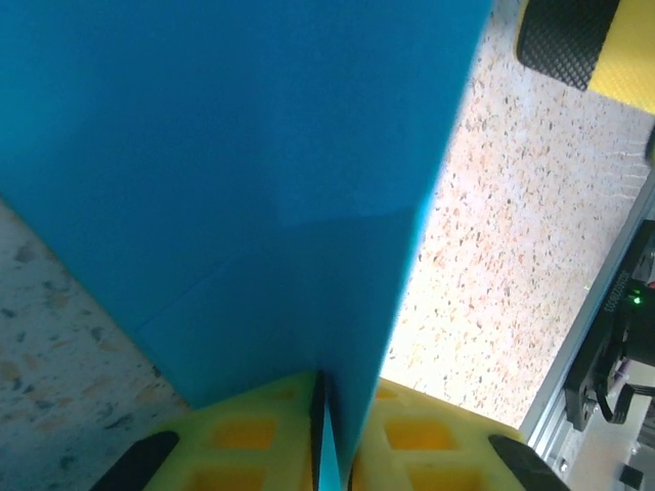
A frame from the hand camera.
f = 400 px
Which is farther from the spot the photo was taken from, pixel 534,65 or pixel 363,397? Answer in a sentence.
Pixel 534,65 is deeper.
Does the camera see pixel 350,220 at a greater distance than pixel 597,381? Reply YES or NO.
NO.
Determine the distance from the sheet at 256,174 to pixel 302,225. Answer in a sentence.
I'd say 1.3 centimeters.
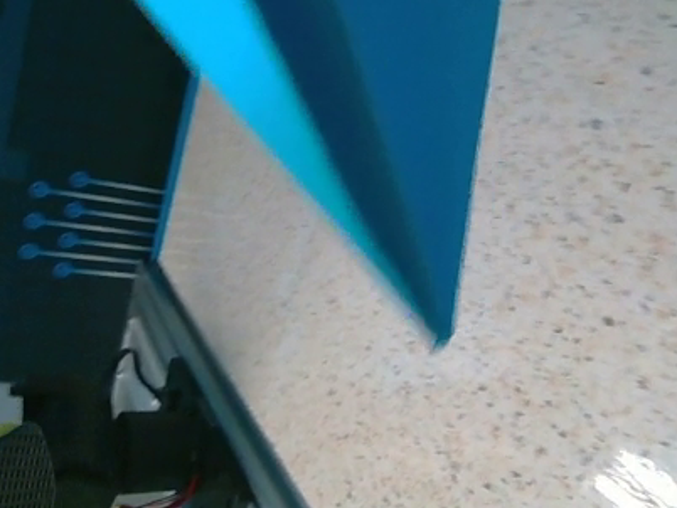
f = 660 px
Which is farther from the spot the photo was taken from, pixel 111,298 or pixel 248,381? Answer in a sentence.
Pixel 111,298 is deeper.
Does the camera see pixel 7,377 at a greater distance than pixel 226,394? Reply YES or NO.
YES.
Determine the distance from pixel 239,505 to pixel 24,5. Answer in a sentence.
I'd say 53.9 centimeters.
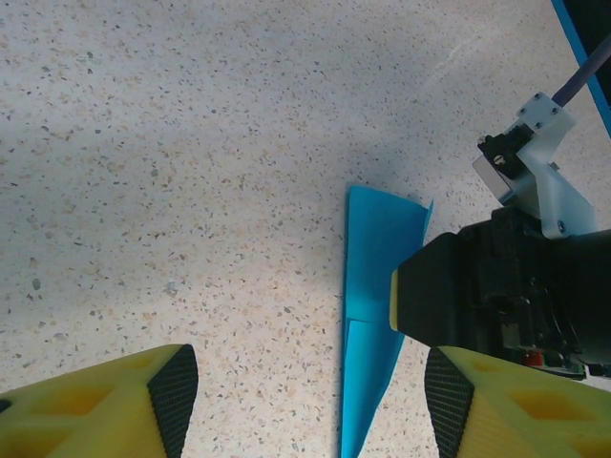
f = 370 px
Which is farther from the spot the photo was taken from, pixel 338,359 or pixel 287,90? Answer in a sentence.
Pixel 287,90 is deeper.
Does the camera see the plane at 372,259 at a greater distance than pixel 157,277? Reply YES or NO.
YES.
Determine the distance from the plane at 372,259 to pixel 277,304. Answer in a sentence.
I'd say 8.4 centimeters.
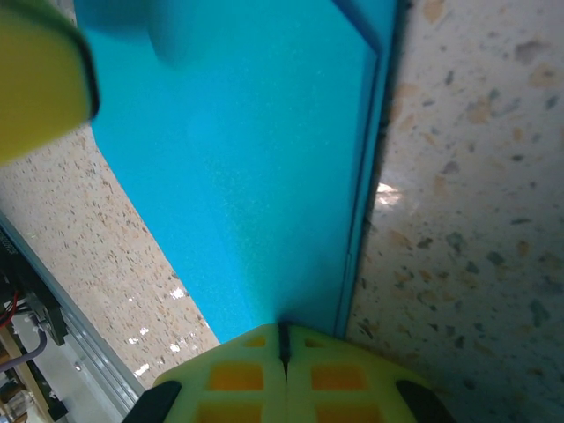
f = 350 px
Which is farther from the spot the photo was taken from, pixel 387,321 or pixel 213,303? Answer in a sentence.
Pixel 213,303 is deeper.
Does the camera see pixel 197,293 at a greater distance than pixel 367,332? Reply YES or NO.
YES.
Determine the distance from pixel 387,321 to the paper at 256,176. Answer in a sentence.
I'd say 4.0 centimeters.
